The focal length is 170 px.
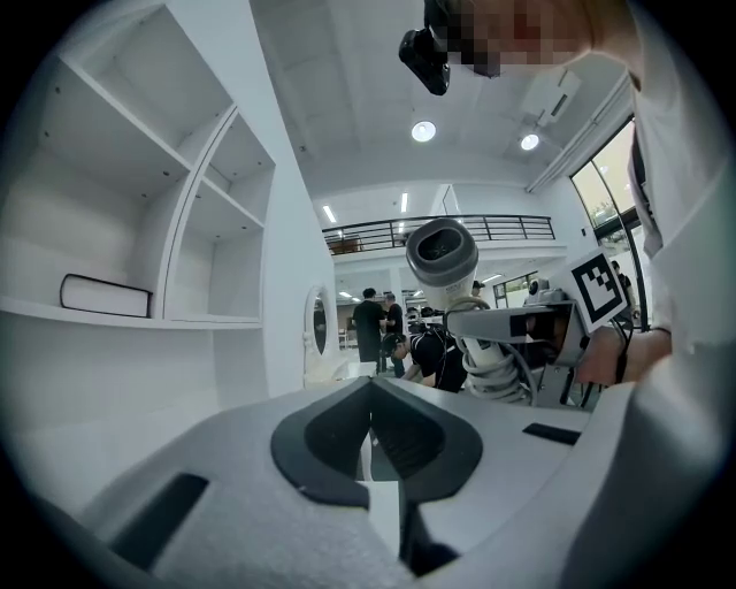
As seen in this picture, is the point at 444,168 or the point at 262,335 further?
the point at 444,168

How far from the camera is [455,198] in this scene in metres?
4.30

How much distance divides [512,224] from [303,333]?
5.80 meters

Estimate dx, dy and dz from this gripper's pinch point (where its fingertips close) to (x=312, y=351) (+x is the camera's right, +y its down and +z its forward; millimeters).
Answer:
(-425, 387, 1145)

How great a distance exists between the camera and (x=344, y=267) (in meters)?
4.16

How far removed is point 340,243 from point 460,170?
13.140ft

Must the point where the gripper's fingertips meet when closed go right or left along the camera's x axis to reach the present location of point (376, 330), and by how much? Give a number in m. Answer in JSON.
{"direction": "right", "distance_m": 0.147}

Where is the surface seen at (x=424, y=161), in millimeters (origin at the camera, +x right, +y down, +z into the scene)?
(1624, -3720, 4068)

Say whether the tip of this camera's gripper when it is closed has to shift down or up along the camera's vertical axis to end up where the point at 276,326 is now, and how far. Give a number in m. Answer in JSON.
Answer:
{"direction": "down", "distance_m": 0.132}

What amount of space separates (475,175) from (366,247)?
3.87 m

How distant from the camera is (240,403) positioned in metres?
0.45

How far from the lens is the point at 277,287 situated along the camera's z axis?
97.4cm

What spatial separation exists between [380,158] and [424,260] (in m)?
5.53

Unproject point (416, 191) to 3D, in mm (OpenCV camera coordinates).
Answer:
(1501, -3089, 4704)

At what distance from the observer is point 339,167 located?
4273mm

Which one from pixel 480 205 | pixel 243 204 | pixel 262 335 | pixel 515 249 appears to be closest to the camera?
pixel 262 335

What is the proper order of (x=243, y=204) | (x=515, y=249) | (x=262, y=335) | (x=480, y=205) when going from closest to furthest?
(x=262, y=335), (x=243, y=204), (x=515, y=249), (x=480, y=205)

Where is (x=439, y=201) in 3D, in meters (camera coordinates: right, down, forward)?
(2.340, -2.961, 4.980)

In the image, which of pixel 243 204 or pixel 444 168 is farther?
pixel 444 168

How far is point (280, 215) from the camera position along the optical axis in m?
1.03

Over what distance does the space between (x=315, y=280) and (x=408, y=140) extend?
4955 mm

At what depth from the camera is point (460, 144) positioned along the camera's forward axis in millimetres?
3761

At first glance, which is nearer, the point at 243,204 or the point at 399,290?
the point at 243,204

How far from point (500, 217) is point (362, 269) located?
4.19 metres

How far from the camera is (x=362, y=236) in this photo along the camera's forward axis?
438.6 centimetres

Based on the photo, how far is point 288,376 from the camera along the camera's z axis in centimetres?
95.3

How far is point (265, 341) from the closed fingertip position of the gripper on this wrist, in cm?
49.3
